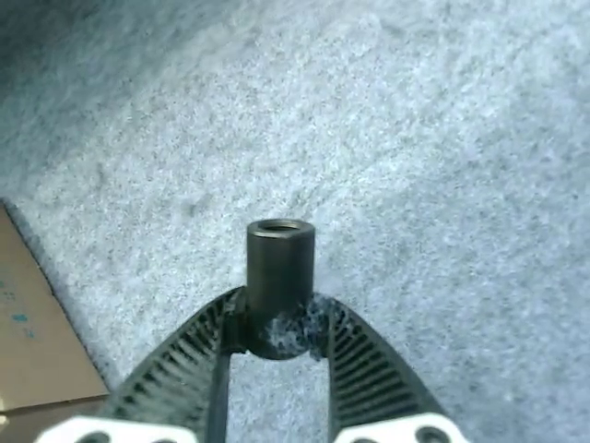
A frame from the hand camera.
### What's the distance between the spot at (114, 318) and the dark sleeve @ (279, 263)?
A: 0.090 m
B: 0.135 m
B: 0.135 m

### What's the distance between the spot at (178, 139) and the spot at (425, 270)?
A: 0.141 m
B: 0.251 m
A: 0.141 m

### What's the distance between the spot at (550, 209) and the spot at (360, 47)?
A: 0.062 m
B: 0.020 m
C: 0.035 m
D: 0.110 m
D: 0.110 m

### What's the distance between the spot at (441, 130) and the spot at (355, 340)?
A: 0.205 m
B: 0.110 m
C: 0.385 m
B: 0.110 m

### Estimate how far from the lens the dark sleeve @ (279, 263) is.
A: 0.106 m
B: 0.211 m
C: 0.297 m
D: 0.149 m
A: 0.106 m

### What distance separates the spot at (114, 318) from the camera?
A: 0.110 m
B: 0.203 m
B: 0.203 m

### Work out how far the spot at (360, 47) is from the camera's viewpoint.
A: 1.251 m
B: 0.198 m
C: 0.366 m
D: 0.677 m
B: 0.198 m

